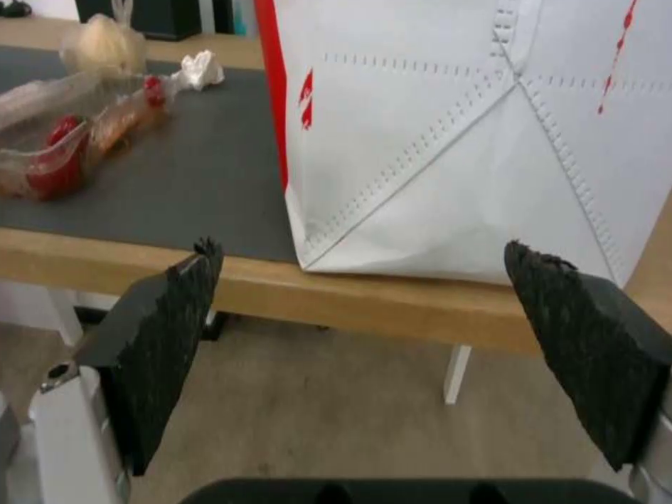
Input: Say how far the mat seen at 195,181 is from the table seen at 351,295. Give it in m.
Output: About 0.165 m
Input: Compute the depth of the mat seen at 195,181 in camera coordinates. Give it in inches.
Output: About 11.4 in
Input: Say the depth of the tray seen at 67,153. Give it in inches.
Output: About 9.7 in
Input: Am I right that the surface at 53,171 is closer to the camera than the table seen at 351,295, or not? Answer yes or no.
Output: No
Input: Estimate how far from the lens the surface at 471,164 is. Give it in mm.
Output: About 172 mm
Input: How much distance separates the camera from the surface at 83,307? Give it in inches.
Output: About 49.2 in
